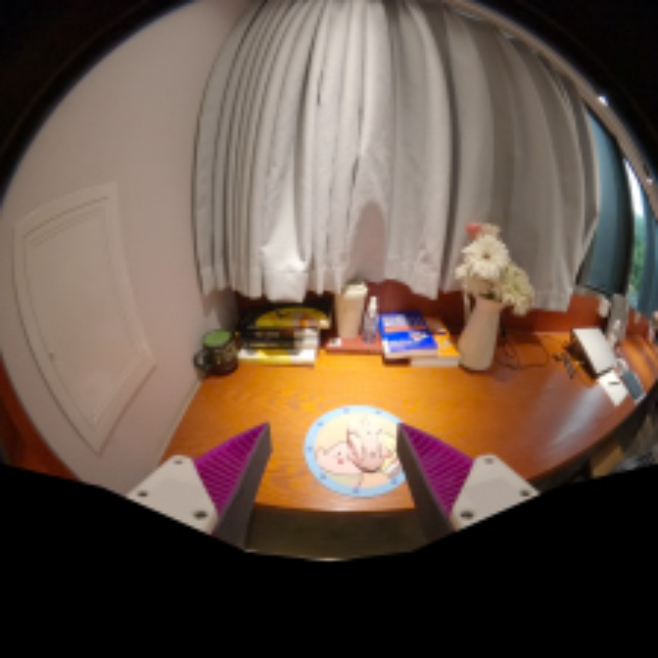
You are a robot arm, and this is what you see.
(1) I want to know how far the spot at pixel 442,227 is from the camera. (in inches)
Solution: 20.9 in
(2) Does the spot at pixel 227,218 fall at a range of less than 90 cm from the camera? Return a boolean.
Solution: true
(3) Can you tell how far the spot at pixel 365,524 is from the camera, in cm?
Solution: 89.4 cm
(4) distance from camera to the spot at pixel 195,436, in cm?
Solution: 46.1 cm
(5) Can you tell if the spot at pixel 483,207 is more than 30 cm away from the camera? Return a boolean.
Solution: true
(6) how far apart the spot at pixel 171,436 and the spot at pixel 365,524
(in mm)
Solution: 935 mm
